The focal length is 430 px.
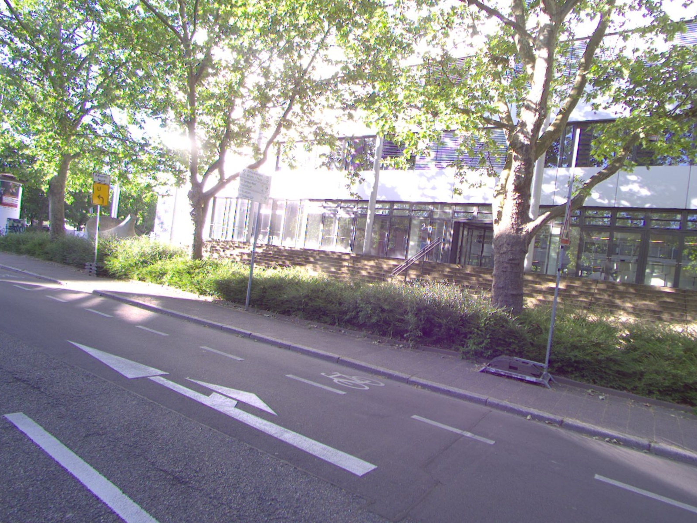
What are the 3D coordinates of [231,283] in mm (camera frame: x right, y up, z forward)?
(-3328, -599, 12543)

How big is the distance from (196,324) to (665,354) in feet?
30.0

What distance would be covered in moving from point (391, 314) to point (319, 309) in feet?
6.42

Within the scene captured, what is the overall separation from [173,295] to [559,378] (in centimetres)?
1064

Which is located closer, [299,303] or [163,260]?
[299,303]

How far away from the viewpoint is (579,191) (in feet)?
27.0

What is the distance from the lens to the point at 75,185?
21.7 m

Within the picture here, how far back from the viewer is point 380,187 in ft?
81.3

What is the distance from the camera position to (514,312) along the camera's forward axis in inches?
326

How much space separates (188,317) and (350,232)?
22131mm

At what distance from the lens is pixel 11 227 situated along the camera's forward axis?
23.9 m

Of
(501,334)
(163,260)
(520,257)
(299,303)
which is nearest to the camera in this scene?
(501,334)

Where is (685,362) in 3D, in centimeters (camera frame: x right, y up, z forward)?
(563, -162, 679)

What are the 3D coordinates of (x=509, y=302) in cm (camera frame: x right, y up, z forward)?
(323, -79, 841)

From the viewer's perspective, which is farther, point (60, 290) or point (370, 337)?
point (60, 290)

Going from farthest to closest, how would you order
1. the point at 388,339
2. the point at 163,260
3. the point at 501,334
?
the point at 163,260, the point at 388,339, the point at 501,334

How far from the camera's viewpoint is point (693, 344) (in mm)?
7126

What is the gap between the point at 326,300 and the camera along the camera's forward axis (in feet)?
34.9

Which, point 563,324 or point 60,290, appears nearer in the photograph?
point 563,324

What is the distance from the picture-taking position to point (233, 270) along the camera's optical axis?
508 inches

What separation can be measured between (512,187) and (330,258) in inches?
506

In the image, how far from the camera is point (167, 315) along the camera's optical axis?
34.0 ft

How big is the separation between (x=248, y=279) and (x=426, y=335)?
226 inches
